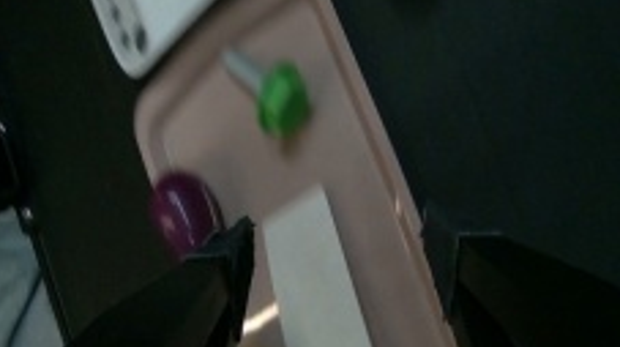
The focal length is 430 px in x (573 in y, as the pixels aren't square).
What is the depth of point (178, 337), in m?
0.08
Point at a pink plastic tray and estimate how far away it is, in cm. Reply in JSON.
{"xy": [381, 162], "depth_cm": 23.7}
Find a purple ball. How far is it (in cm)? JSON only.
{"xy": [181, 209], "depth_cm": 24.8}
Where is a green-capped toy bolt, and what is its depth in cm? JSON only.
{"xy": [285, 99], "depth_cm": 23.0}
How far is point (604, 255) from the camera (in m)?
0.21
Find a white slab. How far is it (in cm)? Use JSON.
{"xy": [323, 326], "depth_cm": 24.1}
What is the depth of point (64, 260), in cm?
31.8
